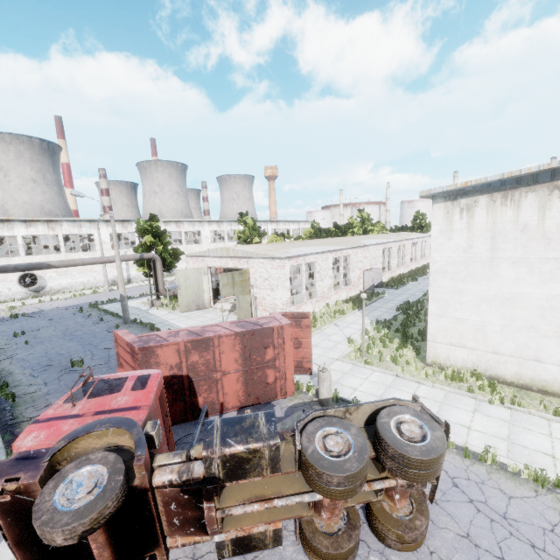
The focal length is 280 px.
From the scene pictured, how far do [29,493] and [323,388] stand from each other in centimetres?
835

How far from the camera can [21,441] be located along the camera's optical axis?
17.4 feet

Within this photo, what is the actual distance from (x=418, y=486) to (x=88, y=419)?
6977mm

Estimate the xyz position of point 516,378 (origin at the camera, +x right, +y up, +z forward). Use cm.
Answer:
(956, -398, 1131)

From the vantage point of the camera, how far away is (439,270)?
1250 cm

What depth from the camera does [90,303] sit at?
29.6 m

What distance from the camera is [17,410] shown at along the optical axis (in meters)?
11.4

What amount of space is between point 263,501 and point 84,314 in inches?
1095

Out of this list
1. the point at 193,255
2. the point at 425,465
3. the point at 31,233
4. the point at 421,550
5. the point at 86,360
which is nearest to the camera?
the point at 425,465

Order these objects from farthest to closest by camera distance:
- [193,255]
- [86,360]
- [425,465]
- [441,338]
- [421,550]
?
[193,255] > [86,360] > [441,338] > [421,550] > [425,465]

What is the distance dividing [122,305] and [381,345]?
19.7 metres

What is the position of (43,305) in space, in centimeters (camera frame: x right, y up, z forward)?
(-2636, -288, 3119)

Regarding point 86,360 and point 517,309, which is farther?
point 86,360

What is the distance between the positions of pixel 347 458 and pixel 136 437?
12.8ft

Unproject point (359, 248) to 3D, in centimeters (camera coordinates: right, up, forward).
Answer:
(828, 325, 2927)

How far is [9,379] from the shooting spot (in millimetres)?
14258

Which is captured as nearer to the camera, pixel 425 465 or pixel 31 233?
pixel 425 465

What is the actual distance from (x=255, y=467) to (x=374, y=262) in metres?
30.4

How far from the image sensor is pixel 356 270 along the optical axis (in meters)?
29.1

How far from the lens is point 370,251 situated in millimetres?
31562

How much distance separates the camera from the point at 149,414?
609cm

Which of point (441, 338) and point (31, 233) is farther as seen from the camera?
point (31, 233)

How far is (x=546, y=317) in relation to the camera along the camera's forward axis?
34.3ft
